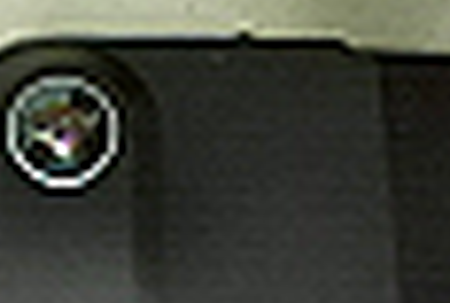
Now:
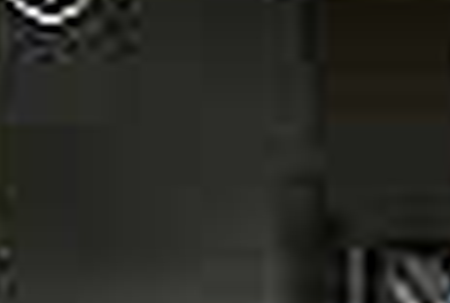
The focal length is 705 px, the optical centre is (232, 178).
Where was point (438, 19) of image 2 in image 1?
out of view
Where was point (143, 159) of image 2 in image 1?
out of view
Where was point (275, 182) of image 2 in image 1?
out of view
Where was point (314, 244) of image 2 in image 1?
out of view
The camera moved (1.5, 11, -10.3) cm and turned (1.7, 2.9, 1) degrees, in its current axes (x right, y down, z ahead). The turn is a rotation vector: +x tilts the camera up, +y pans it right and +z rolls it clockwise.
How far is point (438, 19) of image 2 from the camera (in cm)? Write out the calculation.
In image 1: out of view, so can't triangulate
Depth ~ 57.2 cm
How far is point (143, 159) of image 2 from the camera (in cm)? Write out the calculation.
In image 1: out of view, so can't triangulate
Depth ~ 43.8 cm
